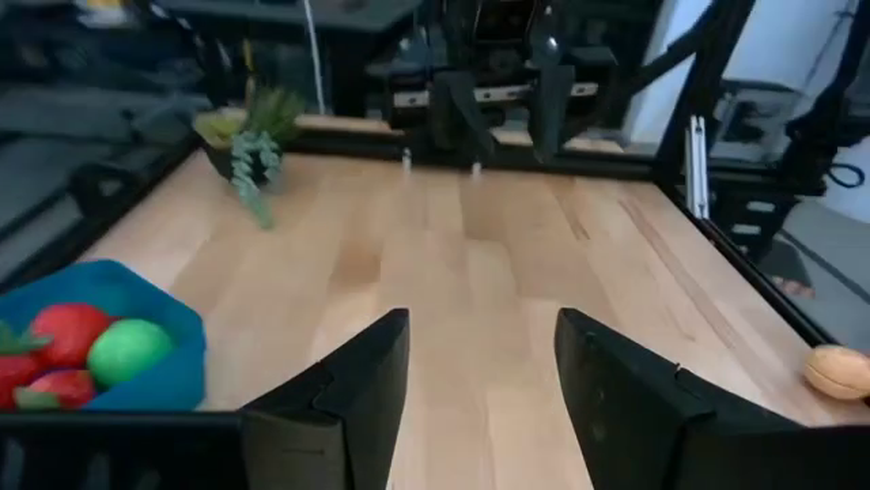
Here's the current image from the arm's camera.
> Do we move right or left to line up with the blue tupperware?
Left.
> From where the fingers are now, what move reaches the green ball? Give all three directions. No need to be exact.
Left: 211 millimetres, then down: 101 millimetres, then forward: 150 millimetres.
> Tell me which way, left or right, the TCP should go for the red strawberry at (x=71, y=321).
Left.
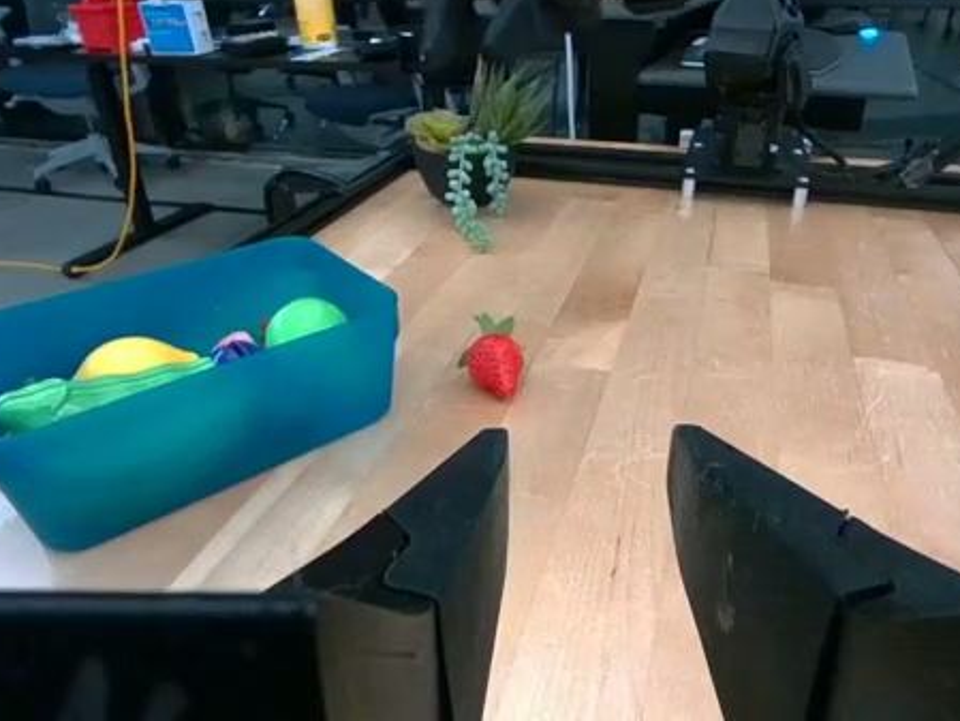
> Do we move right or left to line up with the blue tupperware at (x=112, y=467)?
Left.
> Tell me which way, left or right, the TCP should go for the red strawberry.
Left.
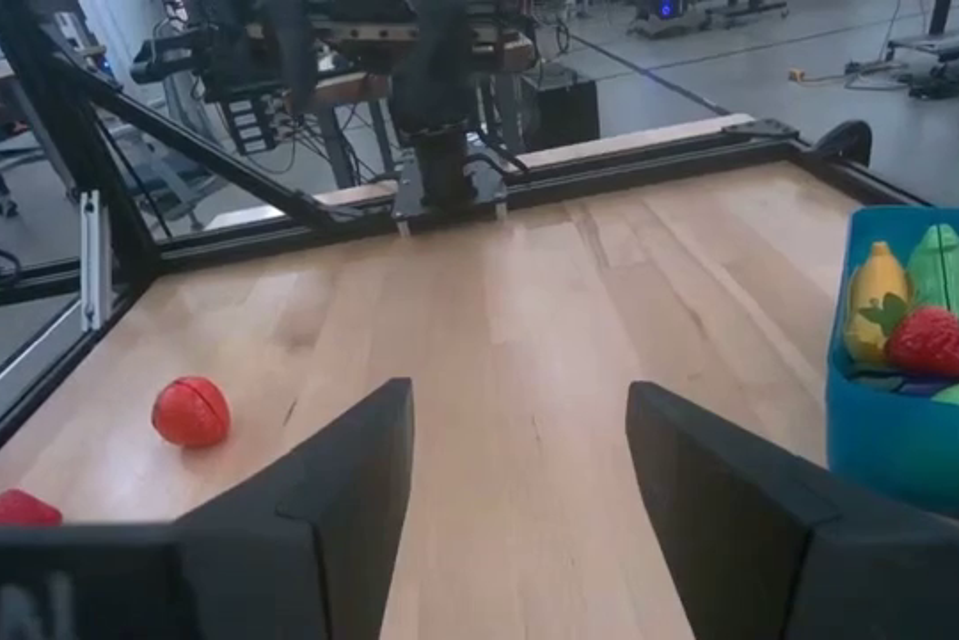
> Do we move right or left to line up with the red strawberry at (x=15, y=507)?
Left.
